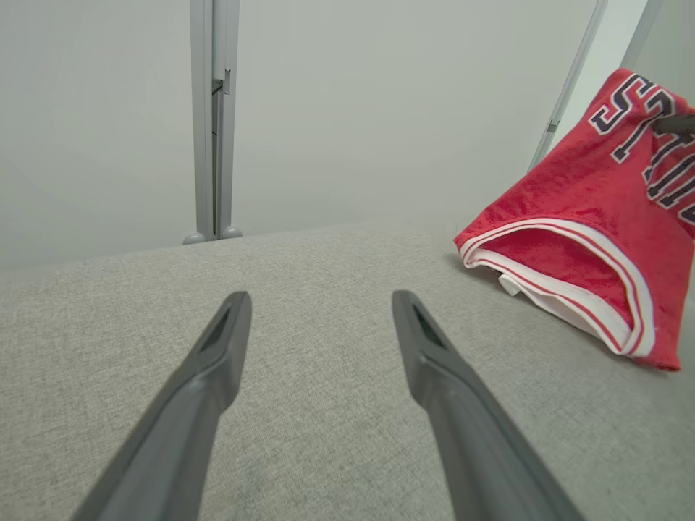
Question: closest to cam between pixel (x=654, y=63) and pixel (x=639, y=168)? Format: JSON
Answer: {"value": "pixel (x=639, y=168)"}

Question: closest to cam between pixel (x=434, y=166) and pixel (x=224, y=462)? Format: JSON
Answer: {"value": "pixel (x=224, y=462)"}

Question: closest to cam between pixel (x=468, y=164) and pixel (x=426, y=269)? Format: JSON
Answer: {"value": "pixel (x=426, y=269)"}

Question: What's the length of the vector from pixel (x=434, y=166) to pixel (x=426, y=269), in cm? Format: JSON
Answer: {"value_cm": 60.3}

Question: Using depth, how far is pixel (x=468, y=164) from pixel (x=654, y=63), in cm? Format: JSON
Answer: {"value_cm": 50.3}

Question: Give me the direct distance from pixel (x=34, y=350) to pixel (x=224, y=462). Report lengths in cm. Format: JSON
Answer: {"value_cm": 13.0}

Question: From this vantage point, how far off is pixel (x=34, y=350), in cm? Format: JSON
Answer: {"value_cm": 18.5}

